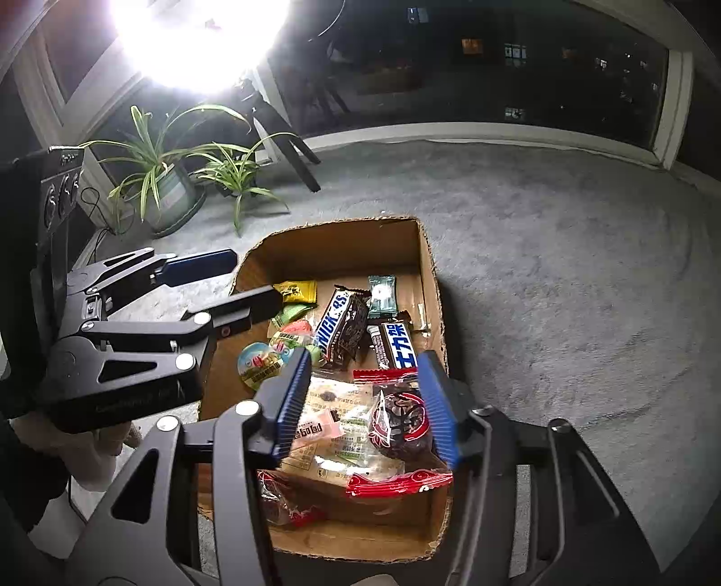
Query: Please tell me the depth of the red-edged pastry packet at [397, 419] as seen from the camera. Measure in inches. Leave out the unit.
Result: 5.5
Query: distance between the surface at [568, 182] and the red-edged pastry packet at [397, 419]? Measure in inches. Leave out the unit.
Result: 16.4
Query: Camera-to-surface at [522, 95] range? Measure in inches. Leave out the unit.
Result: 13.9
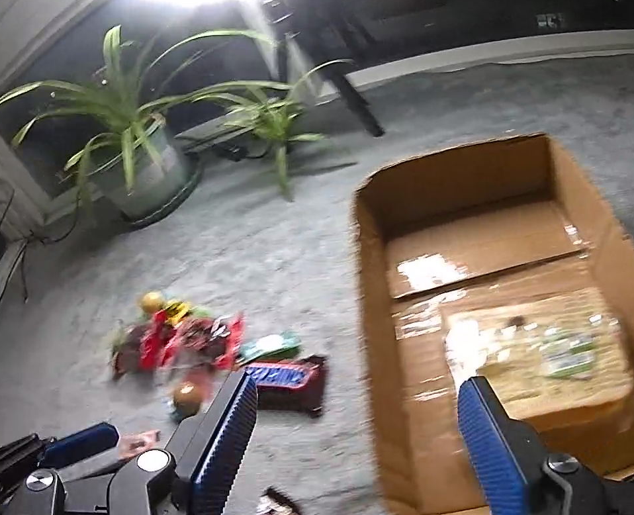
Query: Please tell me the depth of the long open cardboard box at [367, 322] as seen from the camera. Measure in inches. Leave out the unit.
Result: 9.5
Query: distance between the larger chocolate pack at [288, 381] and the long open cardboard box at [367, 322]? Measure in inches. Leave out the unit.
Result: 3.2
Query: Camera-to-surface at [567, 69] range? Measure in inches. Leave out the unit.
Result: 17.2
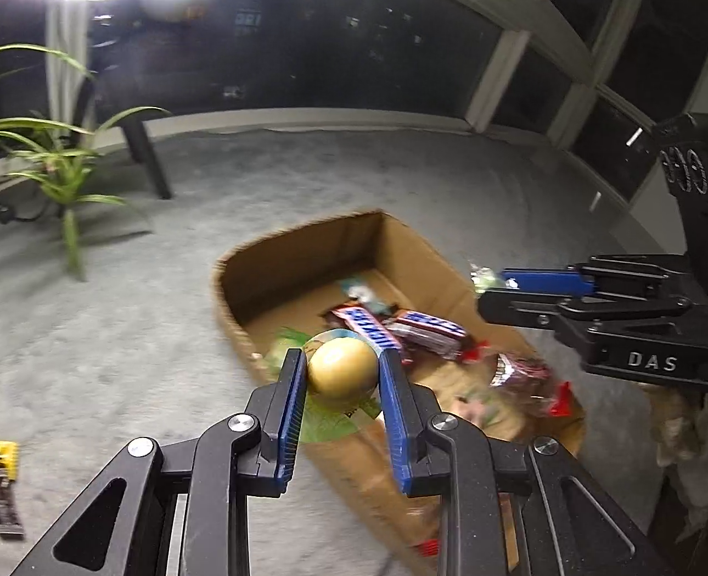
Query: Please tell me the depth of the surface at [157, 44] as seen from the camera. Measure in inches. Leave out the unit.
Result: 11.8
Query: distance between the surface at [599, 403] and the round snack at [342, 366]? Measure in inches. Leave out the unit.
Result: 14.4
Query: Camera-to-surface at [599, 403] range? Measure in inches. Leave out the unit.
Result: 11.9
